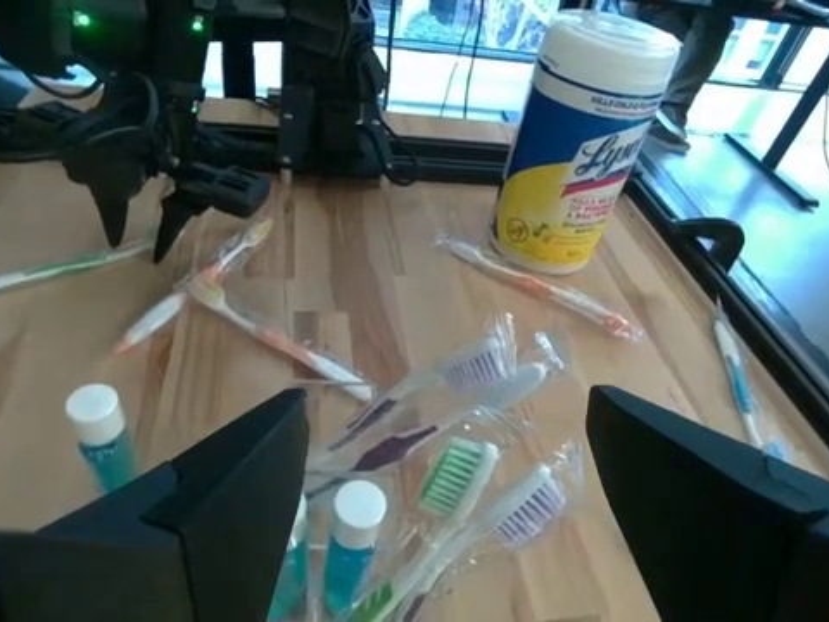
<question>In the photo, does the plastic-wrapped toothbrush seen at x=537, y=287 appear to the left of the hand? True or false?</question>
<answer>False</answer>
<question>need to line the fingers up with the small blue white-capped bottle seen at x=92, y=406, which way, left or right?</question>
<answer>Left</answer>
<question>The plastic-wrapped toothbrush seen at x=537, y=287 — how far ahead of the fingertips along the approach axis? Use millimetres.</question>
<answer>~396 millimetres</answer>
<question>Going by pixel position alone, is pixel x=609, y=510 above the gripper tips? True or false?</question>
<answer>False</answer>
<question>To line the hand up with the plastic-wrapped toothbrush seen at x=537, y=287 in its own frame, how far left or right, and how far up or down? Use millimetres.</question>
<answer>Right: 112 millimetres and down: 106 millimetres</answer>
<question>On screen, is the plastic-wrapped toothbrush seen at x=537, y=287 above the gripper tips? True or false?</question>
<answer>True</answer>
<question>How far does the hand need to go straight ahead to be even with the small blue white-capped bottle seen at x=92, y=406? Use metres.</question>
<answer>~0.132 metres</answer>
